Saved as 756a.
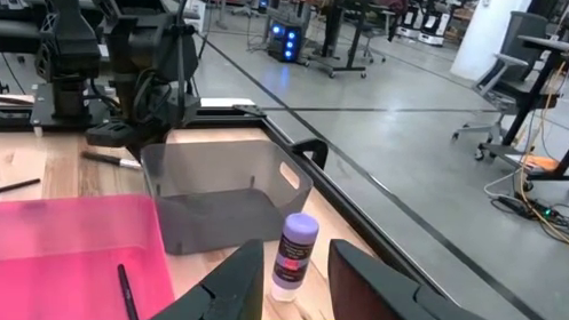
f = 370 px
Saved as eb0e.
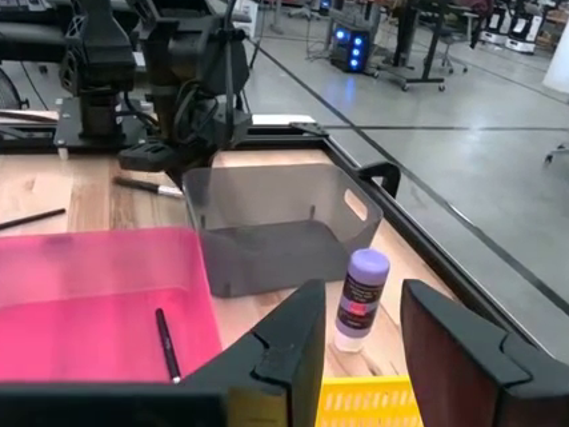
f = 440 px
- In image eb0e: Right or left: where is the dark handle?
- left
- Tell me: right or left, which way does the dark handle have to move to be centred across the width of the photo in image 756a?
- right
